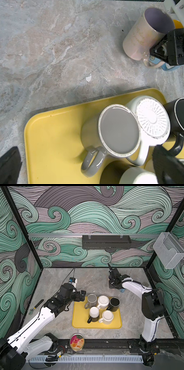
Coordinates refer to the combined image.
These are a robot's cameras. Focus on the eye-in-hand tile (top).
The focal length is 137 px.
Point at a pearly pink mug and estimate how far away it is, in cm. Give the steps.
Position in the image: (142, 36)
Opposite edges: (135, 23), (156, 43)
Apparent size = √((156 - 135)² + (43 - 23)²) = 29 px
Physical size ≈ 7.2 cm
Depth = focal length × physical size / apparent size = 137 × 7.2 / 29 = 34.0 cm
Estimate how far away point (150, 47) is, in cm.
35.9
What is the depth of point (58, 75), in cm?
36.1
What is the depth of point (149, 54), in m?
0.38
